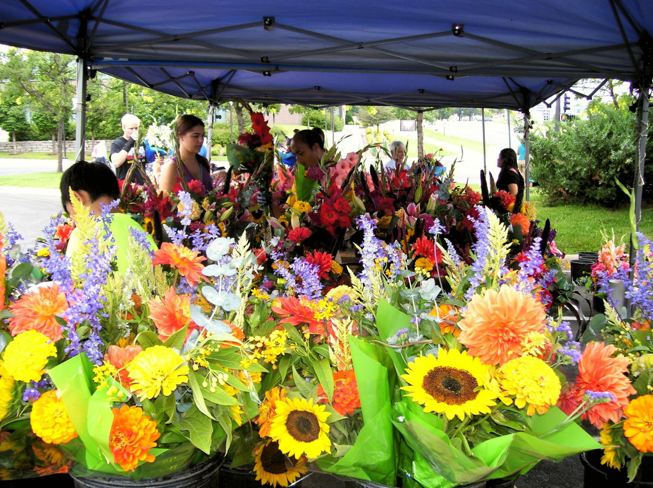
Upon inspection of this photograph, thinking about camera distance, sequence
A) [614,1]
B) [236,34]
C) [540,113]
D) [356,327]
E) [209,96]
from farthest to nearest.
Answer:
[540,113] > [209,96] > [236,34] > [614,1] > [356,327]

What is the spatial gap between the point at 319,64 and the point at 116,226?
2.81 metres

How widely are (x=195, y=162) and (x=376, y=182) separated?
1.38 metres

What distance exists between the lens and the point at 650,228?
8617 mm

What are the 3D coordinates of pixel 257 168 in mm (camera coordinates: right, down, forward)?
(-342, -375, 2666)

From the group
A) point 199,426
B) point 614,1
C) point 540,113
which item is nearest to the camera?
point 199,426

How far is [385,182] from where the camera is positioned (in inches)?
104

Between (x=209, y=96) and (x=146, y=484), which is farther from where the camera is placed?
(x=209, y=96)

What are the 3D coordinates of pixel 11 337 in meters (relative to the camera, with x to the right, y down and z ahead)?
(-0.60, 0.18, 1.03)

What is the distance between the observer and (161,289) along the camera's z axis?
1.07 meters

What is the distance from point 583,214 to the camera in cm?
1005

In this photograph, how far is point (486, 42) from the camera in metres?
3.16

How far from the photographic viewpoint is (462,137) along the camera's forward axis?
23.3 metres

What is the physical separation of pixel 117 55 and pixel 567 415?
10.6ft

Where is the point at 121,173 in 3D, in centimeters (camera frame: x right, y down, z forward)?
(-191, -66, 498)

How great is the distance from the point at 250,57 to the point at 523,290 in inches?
117

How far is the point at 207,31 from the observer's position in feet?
10.4

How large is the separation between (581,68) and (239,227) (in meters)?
2.45

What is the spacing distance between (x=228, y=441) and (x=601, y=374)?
0.67m

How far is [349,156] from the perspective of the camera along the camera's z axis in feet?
9.02

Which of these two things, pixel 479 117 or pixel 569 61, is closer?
pixel 569 61

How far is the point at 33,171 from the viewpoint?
16656 mm

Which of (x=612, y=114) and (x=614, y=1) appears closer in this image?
(x=614, y=1)
